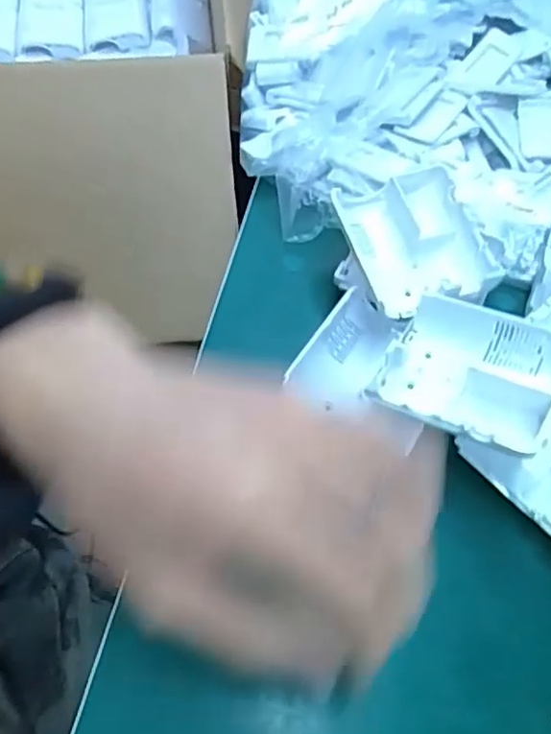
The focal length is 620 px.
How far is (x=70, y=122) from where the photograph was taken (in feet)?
1.32

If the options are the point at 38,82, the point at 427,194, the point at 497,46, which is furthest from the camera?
the point at 497,46

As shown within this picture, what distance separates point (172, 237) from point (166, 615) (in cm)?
29.2

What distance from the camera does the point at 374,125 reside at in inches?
15.16

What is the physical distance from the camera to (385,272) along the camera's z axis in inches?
13.61

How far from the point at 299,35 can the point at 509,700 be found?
0.40m

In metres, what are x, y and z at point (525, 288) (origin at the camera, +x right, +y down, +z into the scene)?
(0.144, -0.044, 0.360)

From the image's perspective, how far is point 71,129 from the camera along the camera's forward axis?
0.40 meters

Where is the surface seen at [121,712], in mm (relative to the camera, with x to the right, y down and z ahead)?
(-63, 141, 242)

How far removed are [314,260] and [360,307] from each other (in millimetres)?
49

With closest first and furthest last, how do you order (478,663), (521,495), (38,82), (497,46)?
(478,663)
(521,495)
(38,82)
(497,46)

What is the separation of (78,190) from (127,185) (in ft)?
0.10

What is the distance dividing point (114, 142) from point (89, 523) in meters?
0.29

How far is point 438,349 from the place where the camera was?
0.31m

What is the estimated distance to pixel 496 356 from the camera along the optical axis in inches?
12.07

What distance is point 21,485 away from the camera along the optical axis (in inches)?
8.45

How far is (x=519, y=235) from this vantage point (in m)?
0.36

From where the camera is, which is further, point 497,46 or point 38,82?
point 497,46

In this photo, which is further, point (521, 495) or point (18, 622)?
point (18, 622)

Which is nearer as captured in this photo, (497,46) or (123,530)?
(123,530)

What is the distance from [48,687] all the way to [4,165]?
1.054ft

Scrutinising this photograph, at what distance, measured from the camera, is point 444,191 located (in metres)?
0.35

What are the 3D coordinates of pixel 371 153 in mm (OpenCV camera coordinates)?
(59, -131, 392)
